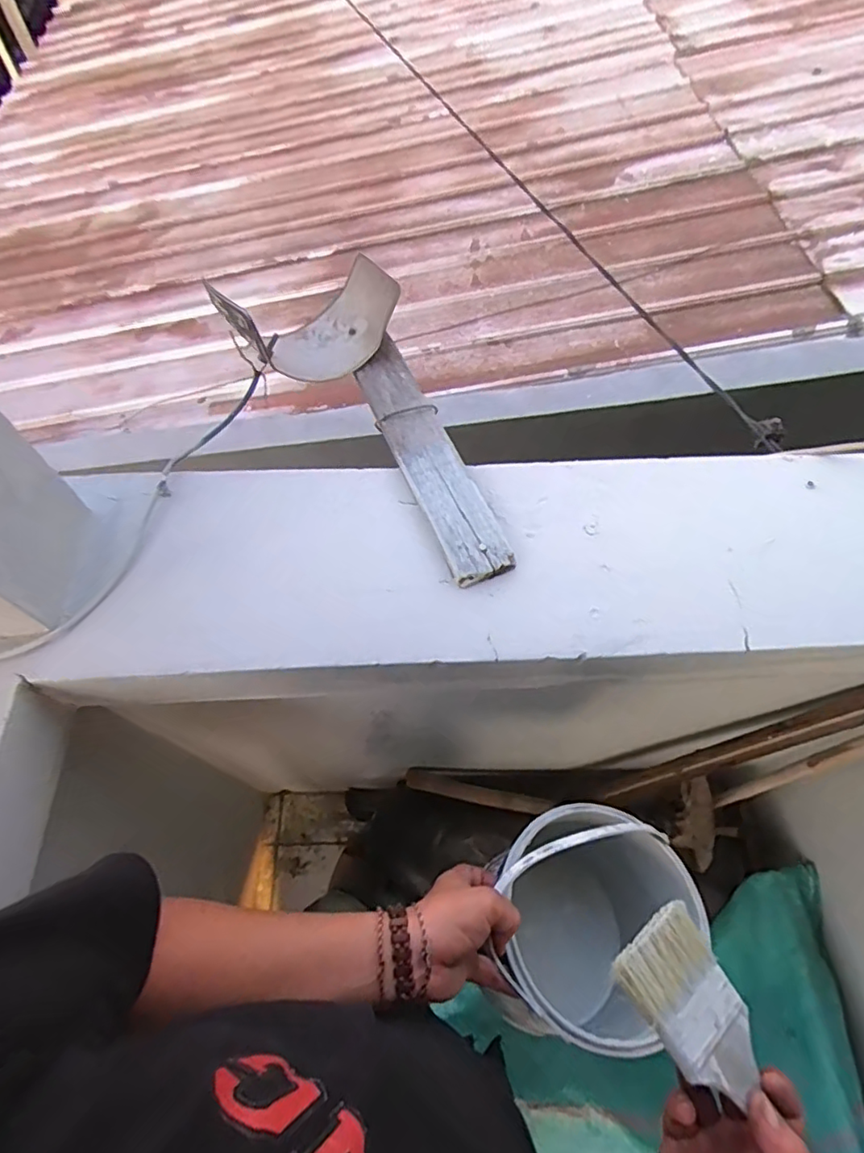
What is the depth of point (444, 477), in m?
0.583
